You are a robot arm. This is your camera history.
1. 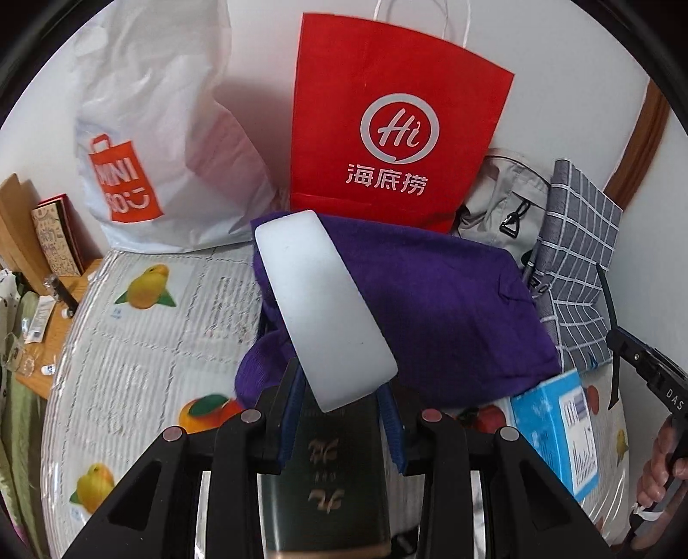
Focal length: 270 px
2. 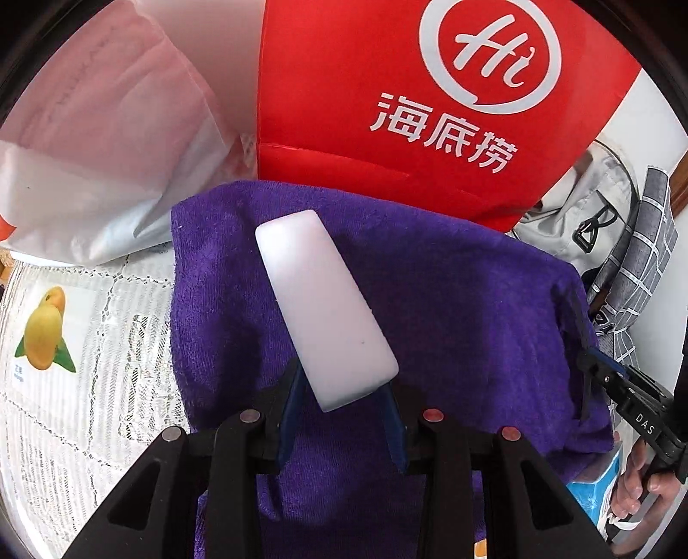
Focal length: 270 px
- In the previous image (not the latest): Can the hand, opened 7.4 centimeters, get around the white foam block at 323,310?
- Yes
